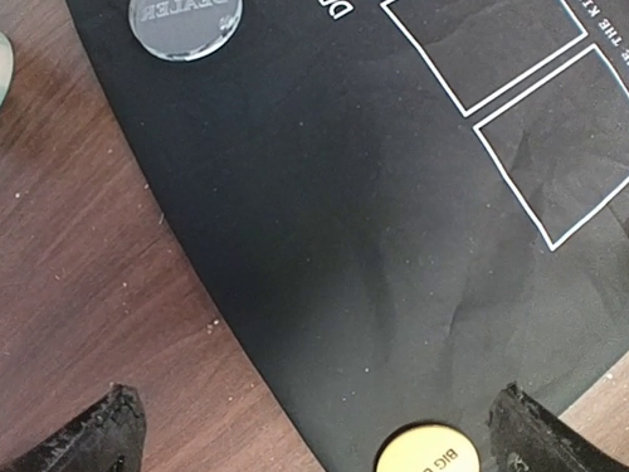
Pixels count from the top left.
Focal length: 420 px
Horizontally, the round dealer button @ <188, 0> is offset from the gripper to the left.
The estimated depth of the round dealer button @ <188, 0> from the camera is 20 cm.
The tool-frame vertical offset from the gripper line to the round dealer button @ <188, 0> comes out to 10 cm up.
